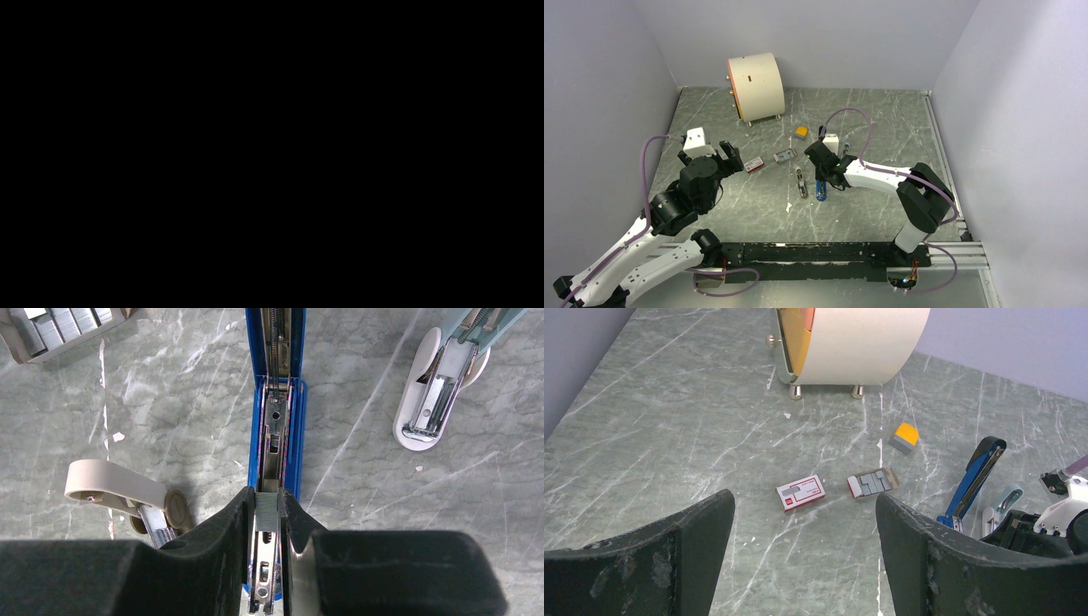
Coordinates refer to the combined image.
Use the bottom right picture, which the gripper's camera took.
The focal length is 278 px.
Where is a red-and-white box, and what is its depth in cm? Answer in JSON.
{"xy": [801, 493], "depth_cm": 42.3}
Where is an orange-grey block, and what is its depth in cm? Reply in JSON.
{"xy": [904, 437], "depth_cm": 50.8}
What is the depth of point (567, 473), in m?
0.374
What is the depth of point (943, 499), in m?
0.494
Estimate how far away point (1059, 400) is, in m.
0.709
